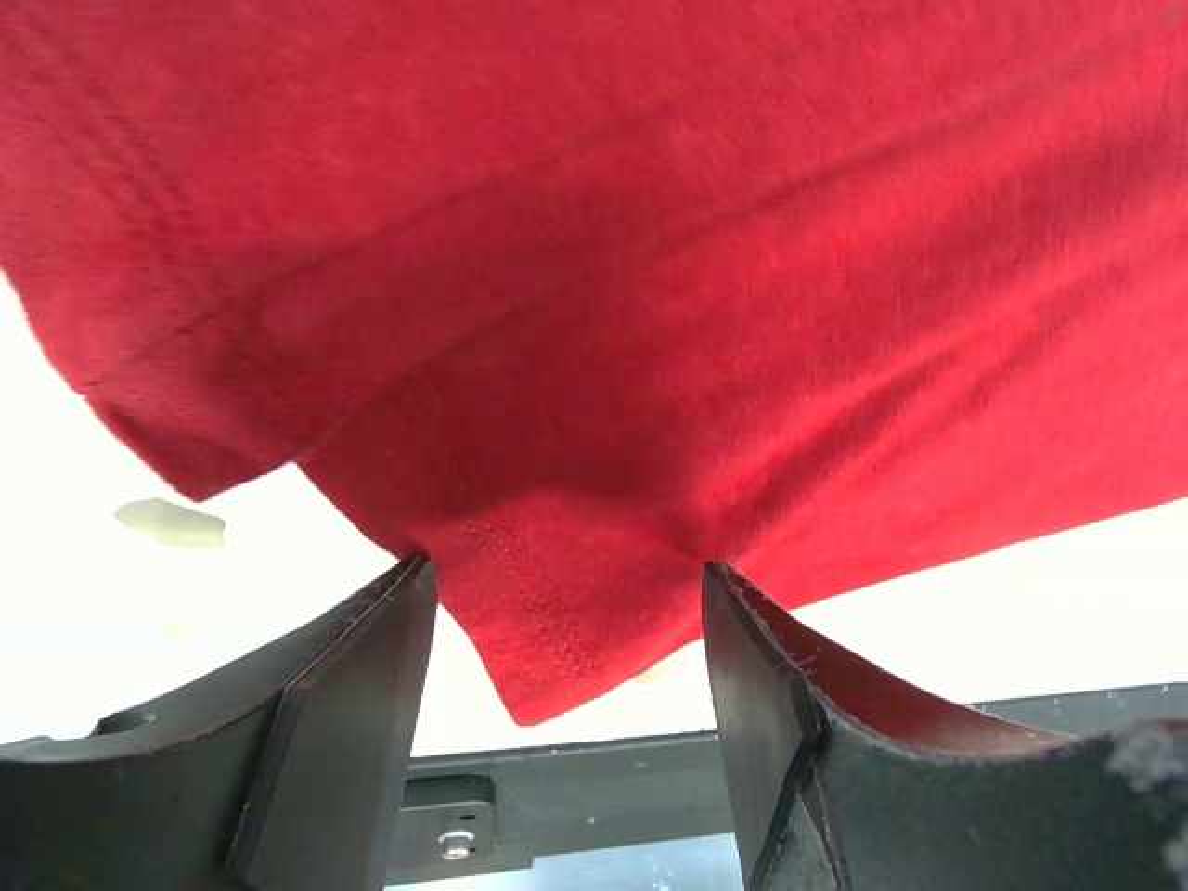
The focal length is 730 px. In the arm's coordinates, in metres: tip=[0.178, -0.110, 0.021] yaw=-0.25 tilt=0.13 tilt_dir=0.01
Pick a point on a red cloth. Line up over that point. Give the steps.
Red cloth: pixel (607, 296)
Going straight down, the gripper lands at: (566, 570)
Offset right in the picture ≈ 0.009 m
Offset up in the picture ≈ 0.057 m
Picture right, in the arm's axes = (cos(yaw), sin(yaw)) = (cos(-0.25), sin(-0.25)) = (0.969, -0.247)
Picture up, in the arm's axes = (-sin(yaw), cos(yaw)) = (0.247, 0.969)
Move = offset right × picture right + offset up × picture up = 0.009 × (0.969, -0.247) + 0.057 × (0.247, 0.969) = (0.023, 0.053) m
Goal = tip + move = (0.178, -0.110) + (0.023, 0.053) = (0.201, -0.057) m
Distance to move = √(0.023² + 0.053²) = 0.058 m
Lined up to begin with (within 0.02 m)? 0.058 ≥ 0.02, so no
